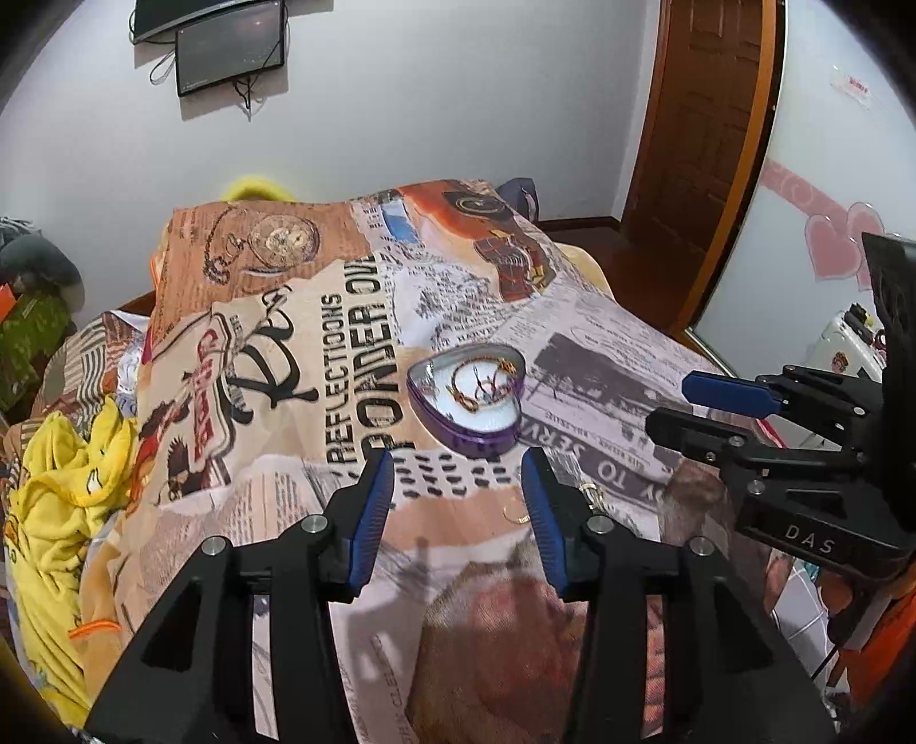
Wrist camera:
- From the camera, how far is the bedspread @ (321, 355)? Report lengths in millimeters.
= 326
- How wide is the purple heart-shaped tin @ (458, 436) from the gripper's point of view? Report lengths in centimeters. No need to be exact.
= 9
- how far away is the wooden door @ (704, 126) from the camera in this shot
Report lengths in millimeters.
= 1136
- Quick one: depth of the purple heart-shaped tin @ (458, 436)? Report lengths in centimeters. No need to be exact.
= 25
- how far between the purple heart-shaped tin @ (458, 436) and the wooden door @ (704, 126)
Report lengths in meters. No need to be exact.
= 2.00
